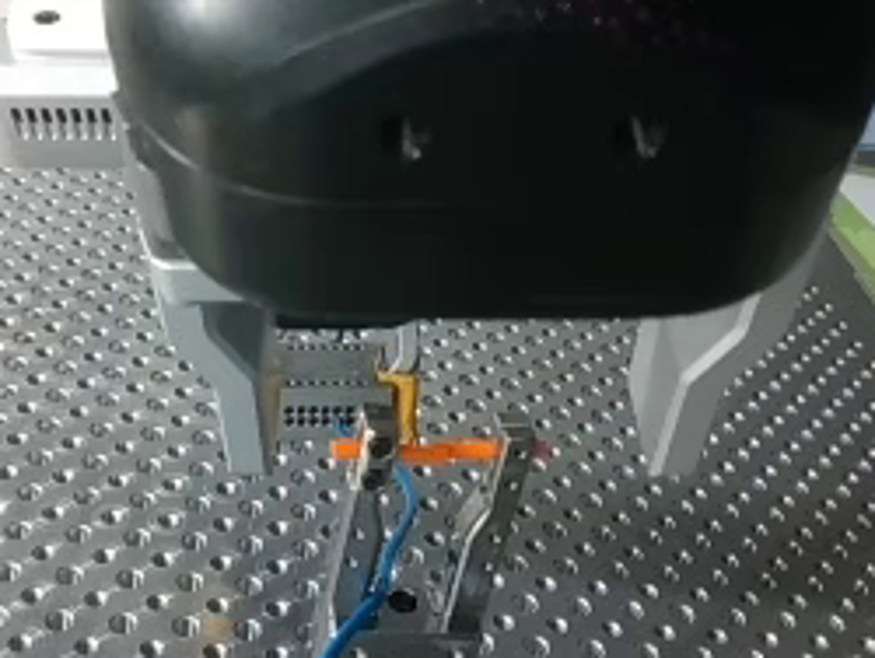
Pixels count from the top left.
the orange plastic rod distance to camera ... 18 cm
